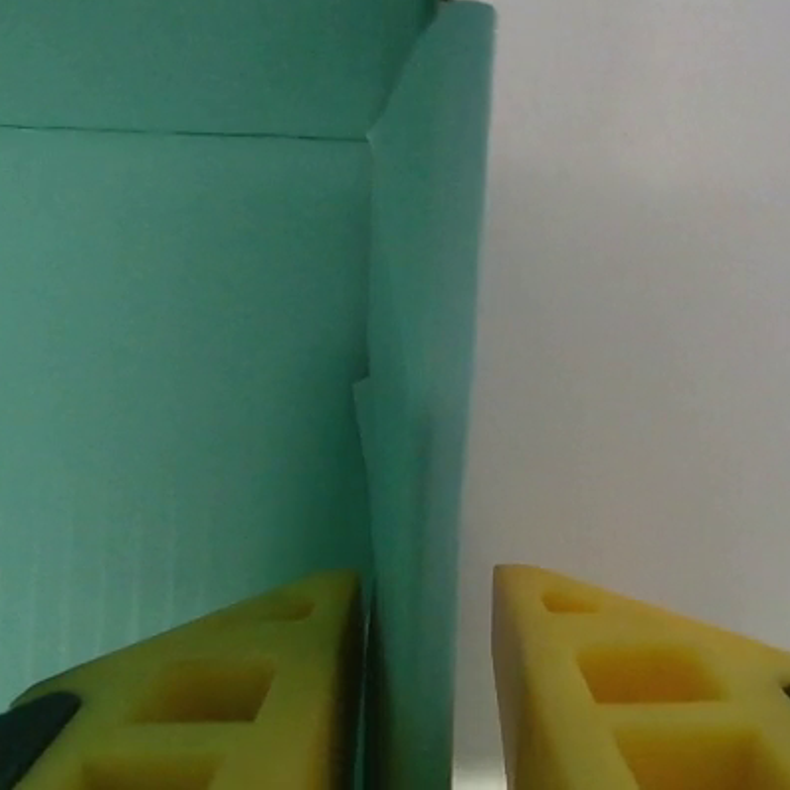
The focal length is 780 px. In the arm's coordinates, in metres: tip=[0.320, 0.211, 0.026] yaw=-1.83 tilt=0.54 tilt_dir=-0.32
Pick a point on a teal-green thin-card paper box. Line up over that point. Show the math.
Teal-green thin-card paper box: at (68, 290)
Where the gripper would land: (425, 606)
Gap right in the image ≈ -0.053 m
Gap up in the image ≈ 0.042 m
Image right, in the arm's axes = (cos(yaw), sin(yaw)) = (cos(-1.83), sin(-1.83)) = (-0.256, -0.967)
Image up, in the arm's axes = (-sin(yaw), cos(yaw)) = (0.967, -0.256)
Move = gap right · image right + gap up · image up = -0.053 · (-0.256, -0.967) + 0.042 · (0.967, -0.256) = (0.054, 0.040) m
Target = tip + move = (0.320, 0.211) + (0.054, 0.040) = (0.374, 0.251) m
Distance to move = √(0.054² + 0.040²) = 0.067 m
Lined up before the move (within 0.02 m)? 0.067 ≥ 0.02, so no
